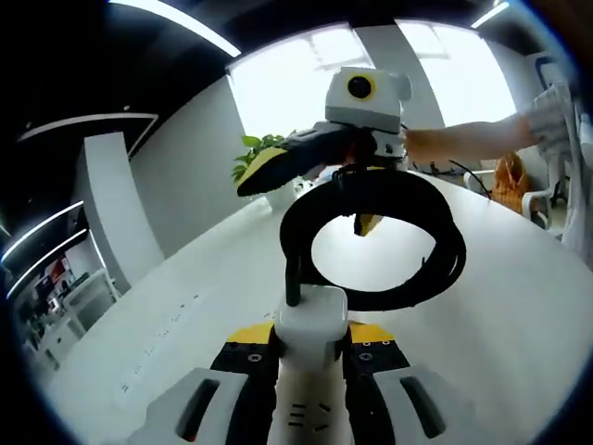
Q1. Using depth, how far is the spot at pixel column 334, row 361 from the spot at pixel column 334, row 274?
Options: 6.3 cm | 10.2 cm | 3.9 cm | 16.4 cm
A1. 16.4 cm

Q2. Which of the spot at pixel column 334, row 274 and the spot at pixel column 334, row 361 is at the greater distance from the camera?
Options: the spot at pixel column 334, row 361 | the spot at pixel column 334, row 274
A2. the spot at pixel column 334, row 274

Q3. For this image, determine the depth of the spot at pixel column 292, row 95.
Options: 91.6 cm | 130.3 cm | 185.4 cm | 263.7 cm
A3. 185.4 cm

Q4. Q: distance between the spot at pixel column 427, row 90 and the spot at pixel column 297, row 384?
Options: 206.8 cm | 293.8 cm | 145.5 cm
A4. 293.8 cm

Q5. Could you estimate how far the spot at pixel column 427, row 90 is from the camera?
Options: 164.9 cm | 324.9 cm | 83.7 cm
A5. 164.9 cm

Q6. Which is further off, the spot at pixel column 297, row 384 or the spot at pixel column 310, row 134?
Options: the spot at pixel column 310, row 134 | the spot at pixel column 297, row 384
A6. the spot at pixel column 310, row 134

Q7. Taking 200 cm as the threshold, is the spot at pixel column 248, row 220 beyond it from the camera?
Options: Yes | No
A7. No

